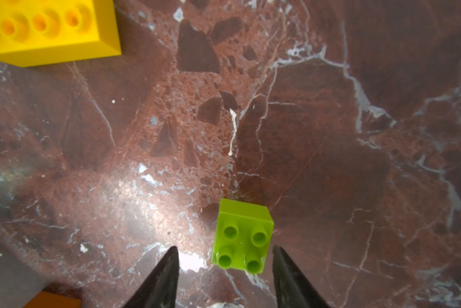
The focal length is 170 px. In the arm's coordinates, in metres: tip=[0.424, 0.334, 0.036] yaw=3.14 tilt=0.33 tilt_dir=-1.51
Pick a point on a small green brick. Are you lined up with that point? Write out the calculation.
Small green brick: pixel (242, 238)
Spot straight below the gripper: (225, 250)
Offset right in the image ≈ 0.009 m
Offset up in the image ≈ 0.006 m
Image right, in the arm's axes = (cos(yaw), sin(yaw)) = (cos(3.14), sin(3.14)) = (-1.000, 0.002)
Image up, in the arm's axes = (-sin(yaw), cos(yaw)) = (-0.002, -1.000)
Move = offset right × image right + offset up × image up = 0.009 × (-1.000, 0.002) + 0.006 × (-0.002, -1.000) = (-0.009, -0.006) m
New position = tip + move = (0.424, 0.334) + (-0.009, -0.006) = (0.415, 0.328) m
Length of the move = √((-0.009)² + (-0.006)²) = 0.011 m
Lined up (within 0.02 m)? 0.011 < 0.02, so yes
